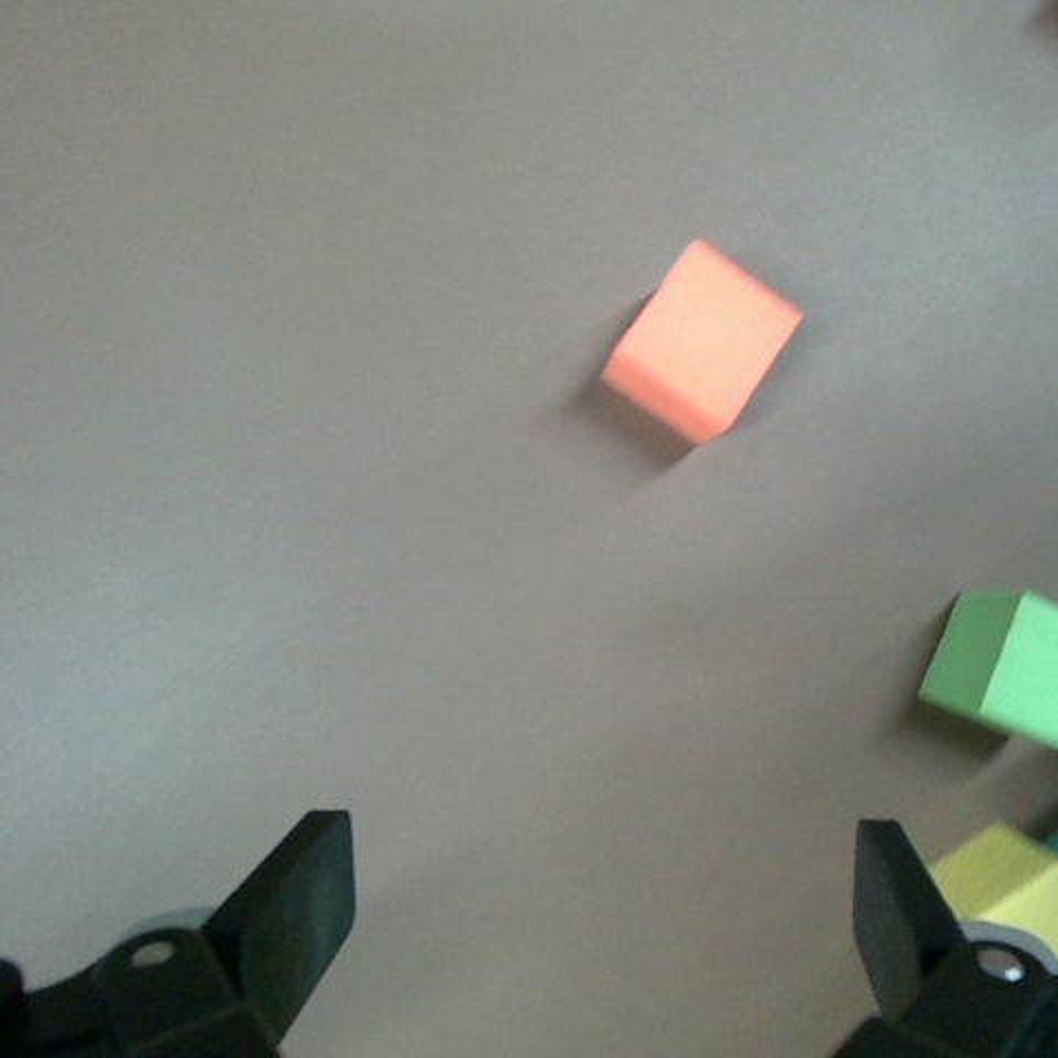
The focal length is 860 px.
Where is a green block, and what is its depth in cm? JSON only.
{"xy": [1021, 666], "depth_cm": 39.6}
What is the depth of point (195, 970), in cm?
10.1
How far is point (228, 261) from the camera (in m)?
0.400
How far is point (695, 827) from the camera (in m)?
0.433
